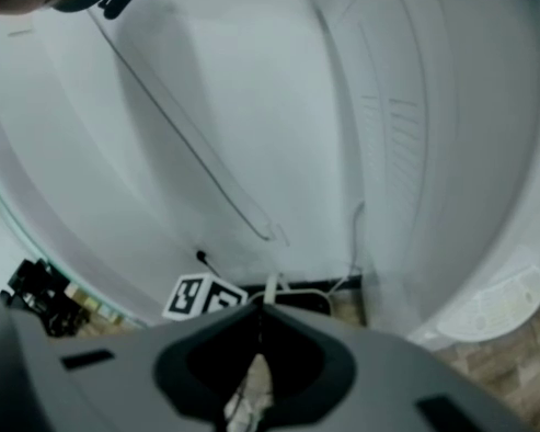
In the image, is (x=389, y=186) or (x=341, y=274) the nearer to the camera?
(x=389, y=186)

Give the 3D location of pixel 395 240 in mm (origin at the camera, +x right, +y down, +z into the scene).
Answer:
(178, 32, 202)

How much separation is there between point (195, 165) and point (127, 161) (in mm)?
219

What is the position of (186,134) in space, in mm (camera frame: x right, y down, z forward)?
(-173, -175, 306)

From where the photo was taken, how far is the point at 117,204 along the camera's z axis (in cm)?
37.8

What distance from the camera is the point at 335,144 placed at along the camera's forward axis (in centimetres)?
29.5

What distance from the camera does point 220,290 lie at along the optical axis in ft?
0.644

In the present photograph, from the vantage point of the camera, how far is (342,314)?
0.561m

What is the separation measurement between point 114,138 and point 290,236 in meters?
0.558

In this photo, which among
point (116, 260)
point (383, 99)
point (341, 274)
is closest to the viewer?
point (383, 99)

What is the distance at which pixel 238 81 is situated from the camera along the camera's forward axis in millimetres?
239

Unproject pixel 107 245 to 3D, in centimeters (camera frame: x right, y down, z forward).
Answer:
(-44.6, 7.5, 33.1)

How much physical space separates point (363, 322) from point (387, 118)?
0.649 m

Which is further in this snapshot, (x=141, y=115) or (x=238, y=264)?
(x=238, y=264)

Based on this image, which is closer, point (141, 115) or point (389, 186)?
point (389, 186)

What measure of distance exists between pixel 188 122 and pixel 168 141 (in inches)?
2.95

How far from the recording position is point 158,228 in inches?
19.58

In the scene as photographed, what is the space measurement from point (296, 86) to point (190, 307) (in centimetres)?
36.0

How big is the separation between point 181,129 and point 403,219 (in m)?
0.412

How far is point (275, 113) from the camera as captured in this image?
0.272m

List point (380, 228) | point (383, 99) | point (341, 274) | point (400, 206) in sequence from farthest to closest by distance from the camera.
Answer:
point (341, 274) → point (380, 228) → point (400, 206) → point (383, 99)

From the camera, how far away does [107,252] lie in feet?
1.070

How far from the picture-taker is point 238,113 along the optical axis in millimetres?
276
